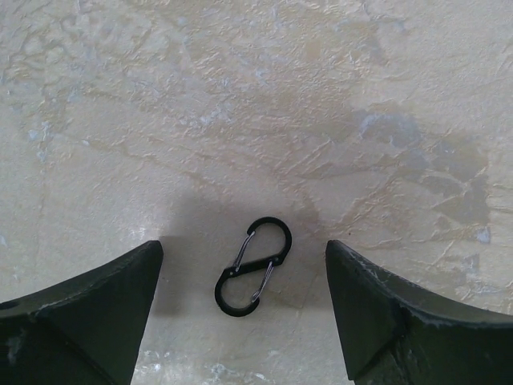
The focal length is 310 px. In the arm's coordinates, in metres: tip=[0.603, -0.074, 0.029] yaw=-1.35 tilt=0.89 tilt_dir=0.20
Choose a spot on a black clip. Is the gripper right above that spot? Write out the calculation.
Black clip: pixel (273, 261)
Going straight down, the gripper lands at: (243, 246)
Gap right in the picture ~ 0.015 m
Gap up in the picture ~ -0.007 m
Picture right, in the arm's axes = (cos(yaw), sin(yaw)) = (cos(-1.35), sin(-1.35)) = (0.219, -0.976)
Picture up, in the arm's axes = (-sin(yaw), cos(yaw)) = (0.976, 0.219)
Move = gap right * picture right + gap up * picture up = 0.015 * (0.219, -0.976) + (-0.007) * (0.976, 0.219) = (-0.004, -0.016) m
Goal = tip + move = (0.603, -0.074) + (-0.004, -0.016) = (0.599, -0.090) m
Length of the move = sqrt((-0.004)**2 + (-0.016)**2) = 0.016 m
Lined up (within 0.02 m)? 0.016 < 0.02, so yes
